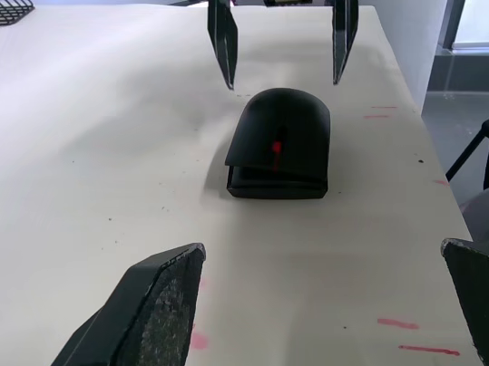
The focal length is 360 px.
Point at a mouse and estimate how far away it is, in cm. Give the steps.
Position in the image: (277, 158)
Opposite edges: (231, 141), (329, 146)
Span in pixels = √((329 - 231)² + (146 - 141)²) = 98 px
Actual span ≈ 6.1 cm
Depth = focal length · actual span / span in pixels = 360 · 6.1 / 98 = 22.4 cm
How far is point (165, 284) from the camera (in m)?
0.073
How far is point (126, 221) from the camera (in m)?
0.212
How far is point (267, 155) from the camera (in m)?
0.205
